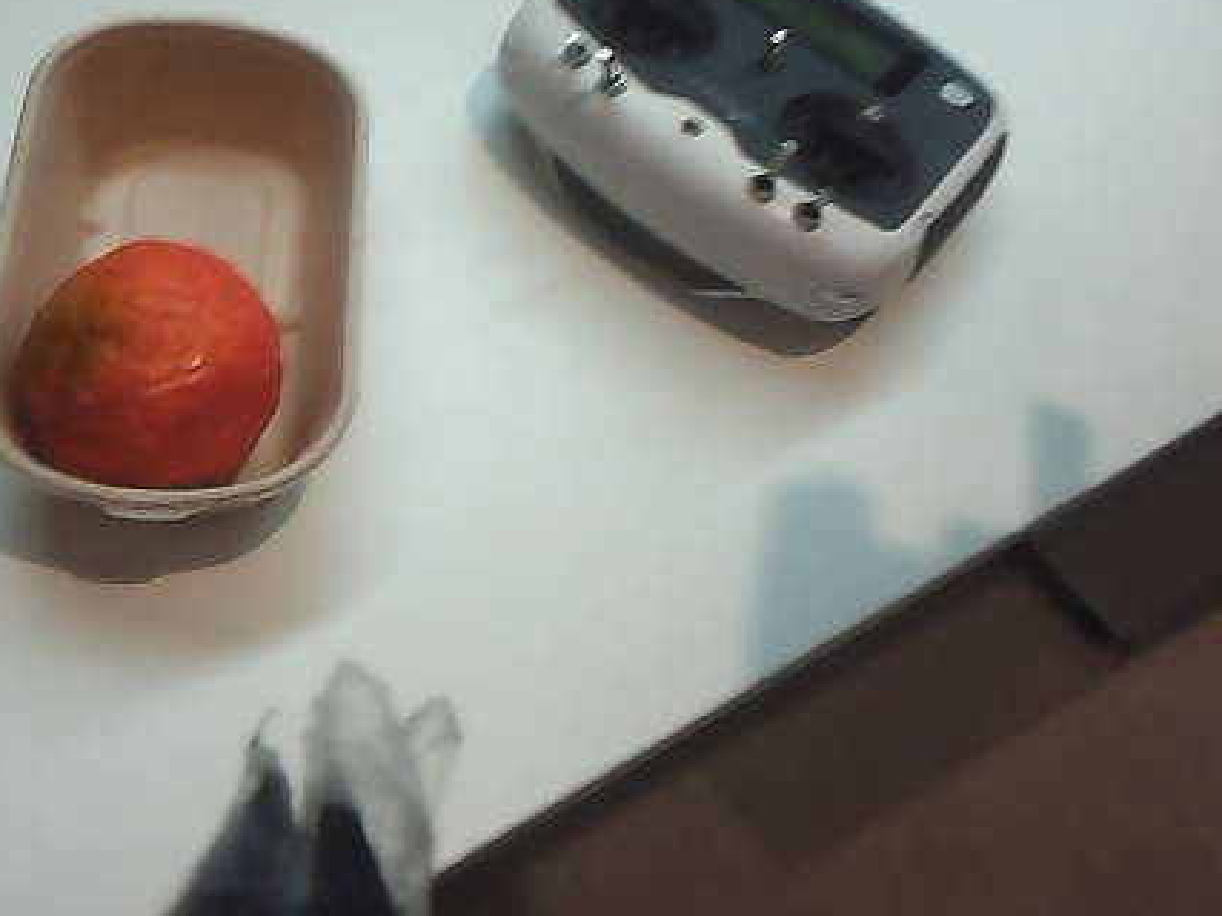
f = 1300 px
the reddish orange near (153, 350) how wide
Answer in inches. 3.0 in
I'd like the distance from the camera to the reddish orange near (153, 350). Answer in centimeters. 35.8 cm
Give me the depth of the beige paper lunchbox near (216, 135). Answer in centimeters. 48.3 cm
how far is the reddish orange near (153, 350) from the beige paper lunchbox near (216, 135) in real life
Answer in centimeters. 14.7 cm
